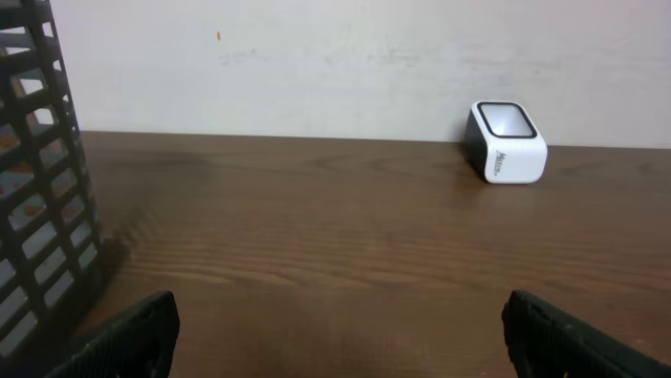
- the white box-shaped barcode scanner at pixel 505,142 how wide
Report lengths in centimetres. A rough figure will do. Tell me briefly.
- Roughly 13 cm.
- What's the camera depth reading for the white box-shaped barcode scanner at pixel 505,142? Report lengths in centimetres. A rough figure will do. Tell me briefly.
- Its depth is about 46 cm.
